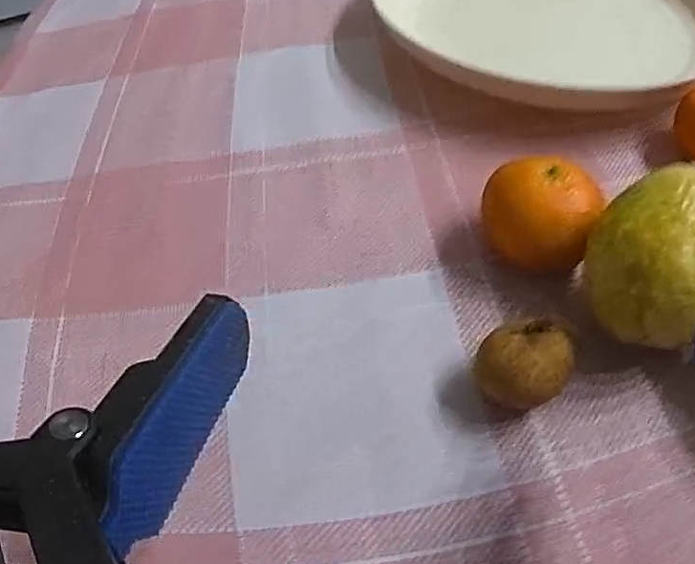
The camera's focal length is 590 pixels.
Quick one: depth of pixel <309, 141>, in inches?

9.4 in

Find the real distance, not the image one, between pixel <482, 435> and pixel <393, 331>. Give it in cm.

4.3 cm

